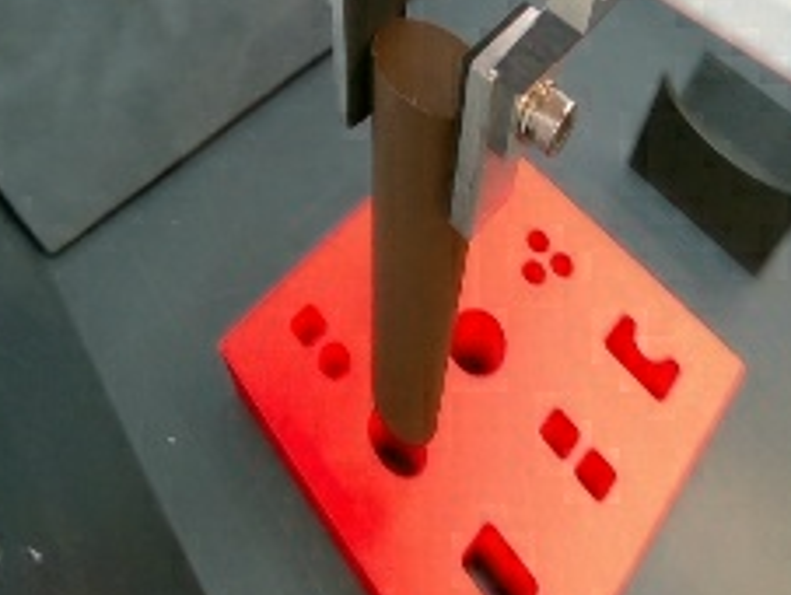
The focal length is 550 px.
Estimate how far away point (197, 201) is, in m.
0.446
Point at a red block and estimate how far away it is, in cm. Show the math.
Location: (582, 397)
Edges: (348, 559), (638, 270)
Size in the image = √((638 − 348)² + (559 − 270)²) = 409 px
Actual size ≈ 22.8 cm
Depth = focal length × actual size / size in the image = 550 × 22.8 / 409 = 30.7 cm
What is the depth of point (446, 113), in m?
0.131
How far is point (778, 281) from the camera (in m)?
0.416
